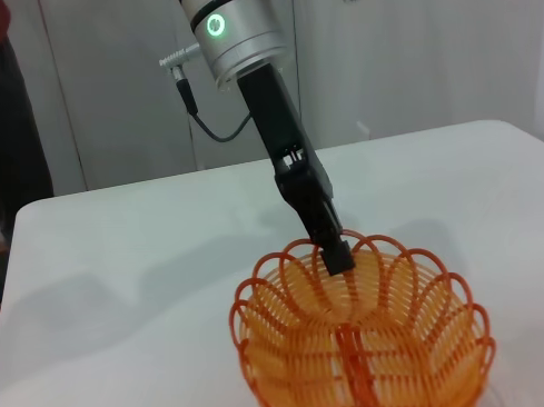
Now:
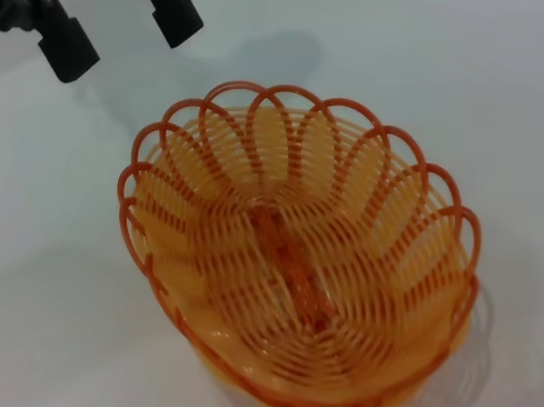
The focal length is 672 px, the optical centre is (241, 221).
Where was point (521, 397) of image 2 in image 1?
out of view
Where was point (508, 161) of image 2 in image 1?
out of view
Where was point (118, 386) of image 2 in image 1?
out of view
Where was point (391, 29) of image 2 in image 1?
[542, 256]
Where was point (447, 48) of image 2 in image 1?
out of view
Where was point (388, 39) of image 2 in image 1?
[541, 264]
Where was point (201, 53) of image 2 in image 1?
hidden
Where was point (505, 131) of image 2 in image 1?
out of view
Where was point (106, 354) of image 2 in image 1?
out of view
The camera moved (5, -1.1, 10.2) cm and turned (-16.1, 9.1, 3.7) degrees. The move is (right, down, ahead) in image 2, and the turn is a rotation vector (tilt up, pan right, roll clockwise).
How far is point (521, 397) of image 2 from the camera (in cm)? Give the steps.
In image 1: out of view, so can't triangulate
Estimated depth ≈ 28.1 cm
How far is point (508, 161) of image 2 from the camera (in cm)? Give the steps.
In image 1: out of view, so can't triangulate
Estimated depth ≈ 38.8 cm
